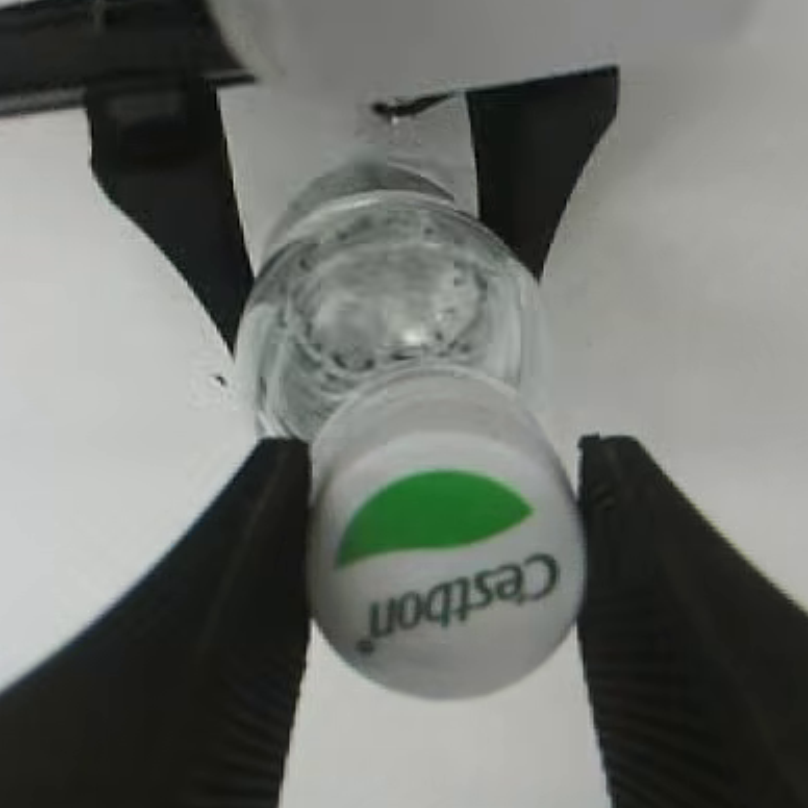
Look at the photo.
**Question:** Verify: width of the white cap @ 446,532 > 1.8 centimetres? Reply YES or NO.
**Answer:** YES

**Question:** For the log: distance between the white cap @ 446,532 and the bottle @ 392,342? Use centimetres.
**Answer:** about 6.4 centimetres

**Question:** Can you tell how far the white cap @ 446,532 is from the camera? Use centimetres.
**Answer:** about 10.5 centimetres

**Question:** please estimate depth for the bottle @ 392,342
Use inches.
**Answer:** about 6.5 inches

